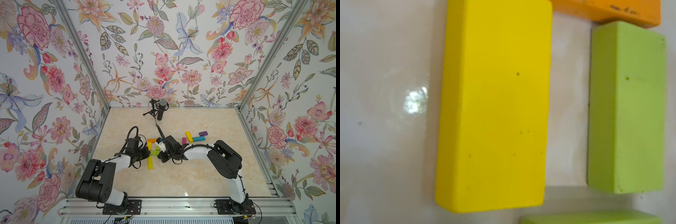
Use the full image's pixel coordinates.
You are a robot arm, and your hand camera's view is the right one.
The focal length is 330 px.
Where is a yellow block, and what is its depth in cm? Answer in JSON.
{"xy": [492, 95], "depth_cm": 9.2}
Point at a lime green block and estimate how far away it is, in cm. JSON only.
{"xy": [626, 108], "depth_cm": 12.3}
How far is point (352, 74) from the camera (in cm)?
8.6
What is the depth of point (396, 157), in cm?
9.2
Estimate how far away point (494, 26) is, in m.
0.09
